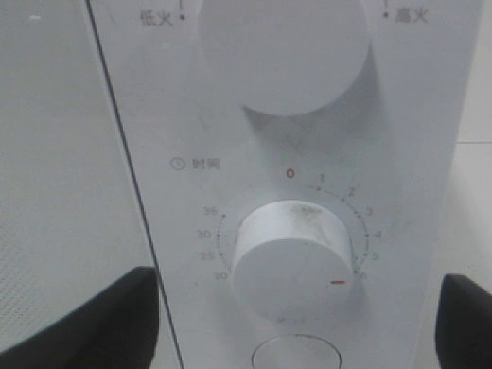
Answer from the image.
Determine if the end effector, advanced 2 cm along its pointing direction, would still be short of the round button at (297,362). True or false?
true

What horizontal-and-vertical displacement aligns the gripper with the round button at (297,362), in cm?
left: 0.1 cm, then down: 6.3 cm

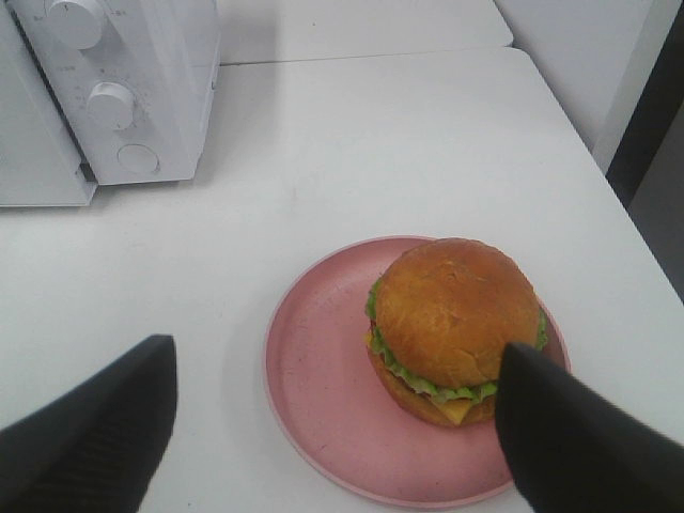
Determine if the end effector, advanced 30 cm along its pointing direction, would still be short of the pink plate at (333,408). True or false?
false

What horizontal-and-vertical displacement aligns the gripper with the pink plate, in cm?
left: 0.2 cm, then down: 17.2 cm

